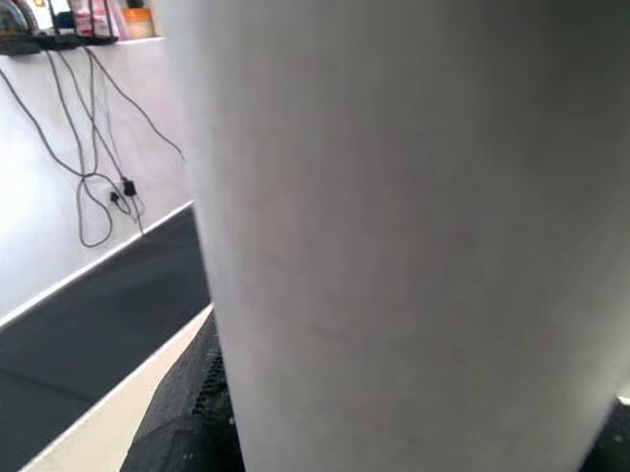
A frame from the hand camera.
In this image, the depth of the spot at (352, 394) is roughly 5.4 cm.
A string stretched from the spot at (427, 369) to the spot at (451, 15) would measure 3.6 cm.
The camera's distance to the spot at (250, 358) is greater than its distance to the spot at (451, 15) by 2.3 cm.
